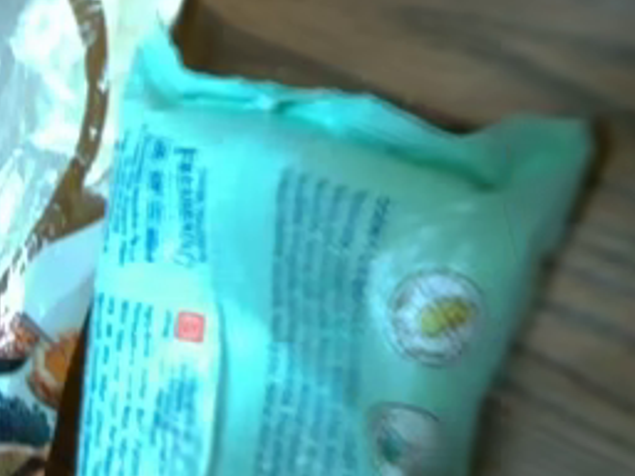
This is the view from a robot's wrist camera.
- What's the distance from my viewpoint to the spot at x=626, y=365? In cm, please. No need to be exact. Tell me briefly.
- Measured from the camera, the spot at x=626, y=365 is 12 cm away.
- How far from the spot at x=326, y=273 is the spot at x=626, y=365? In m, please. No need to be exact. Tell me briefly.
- The Euclidean distance from the spot at x=626, y=365 to the spot at x=326, y=273 measures 0.05 m.
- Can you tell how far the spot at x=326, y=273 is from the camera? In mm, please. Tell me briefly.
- Looking through the camera, the spot at x=326, y=273 is about 116 mm away.
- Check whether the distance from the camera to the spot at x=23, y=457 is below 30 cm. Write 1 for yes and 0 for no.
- 1
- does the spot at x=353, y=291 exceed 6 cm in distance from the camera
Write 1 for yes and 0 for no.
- 1
